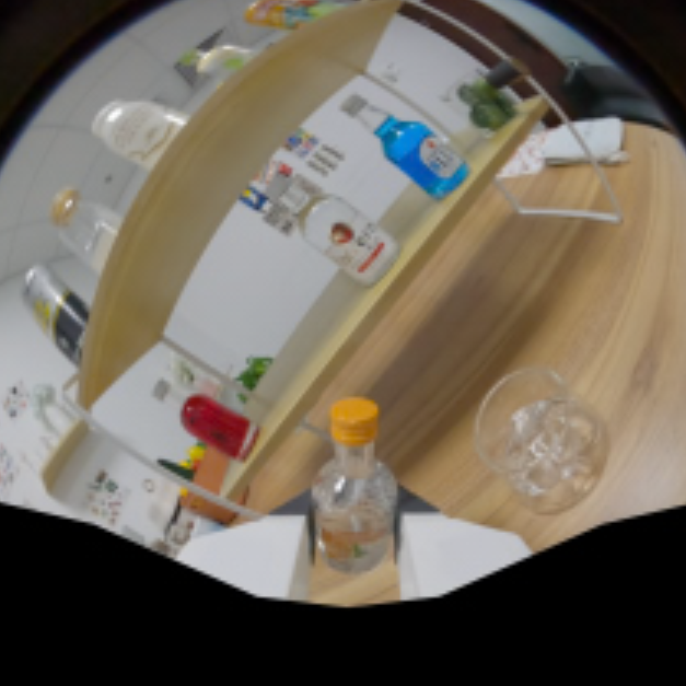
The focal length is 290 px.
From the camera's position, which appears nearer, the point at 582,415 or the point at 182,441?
the point at 582,415

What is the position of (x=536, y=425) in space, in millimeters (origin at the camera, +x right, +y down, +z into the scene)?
(124, 52, 148)

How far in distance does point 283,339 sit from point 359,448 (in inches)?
81.84

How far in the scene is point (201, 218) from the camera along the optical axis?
0.24 meters

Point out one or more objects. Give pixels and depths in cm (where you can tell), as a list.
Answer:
- orange cap (356, 421): 8.4 cm
- light wooden counter (638, 293)
- white wire rack (566, 214)
- dark green bottle (487, 100)
- white cap (356, 103)
- pale label (356, 247): 17.3 cm

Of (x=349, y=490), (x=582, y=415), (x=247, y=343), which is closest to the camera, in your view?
(x=349, y=490)

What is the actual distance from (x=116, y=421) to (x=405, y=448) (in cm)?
117.9

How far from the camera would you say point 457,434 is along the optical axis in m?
0.26

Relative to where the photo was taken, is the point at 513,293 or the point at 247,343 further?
the point at 247,343

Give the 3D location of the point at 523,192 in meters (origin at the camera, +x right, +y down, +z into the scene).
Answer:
(0.311, -0.266, 0.371)

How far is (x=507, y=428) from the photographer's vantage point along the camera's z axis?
0.544 ft

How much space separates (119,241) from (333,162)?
1.97 meters

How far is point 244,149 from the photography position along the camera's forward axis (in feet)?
0.68

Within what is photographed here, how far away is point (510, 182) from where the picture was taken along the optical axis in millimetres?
425

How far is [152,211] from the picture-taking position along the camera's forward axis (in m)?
0.15

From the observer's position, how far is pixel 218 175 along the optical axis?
204mm

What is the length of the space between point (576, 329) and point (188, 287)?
7.270ft

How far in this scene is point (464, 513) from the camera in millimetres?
193
